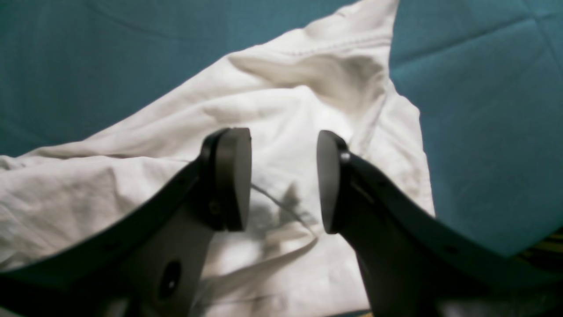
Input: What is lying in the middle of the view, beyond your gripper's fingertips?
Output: A crumpled white cloth
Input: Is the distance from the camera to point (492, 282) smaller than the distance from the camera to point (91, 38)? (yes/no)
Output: Yes
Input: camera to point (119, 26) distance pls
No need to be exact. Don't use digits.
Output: Twenty-one centimetres
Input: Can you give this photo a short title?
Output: Gripper above crumpled fabric
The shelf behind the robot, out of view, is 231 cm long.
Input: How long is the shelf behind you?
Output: 231 cm
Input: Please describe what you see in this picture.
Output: A crumpled white cloth lies on a dark blue-green surface, with the two black fingers of my gripper reaching in over it from the bottom of the view.
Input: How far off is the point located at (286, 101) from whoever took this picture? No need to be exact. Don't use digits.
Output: Seventeen centimetres
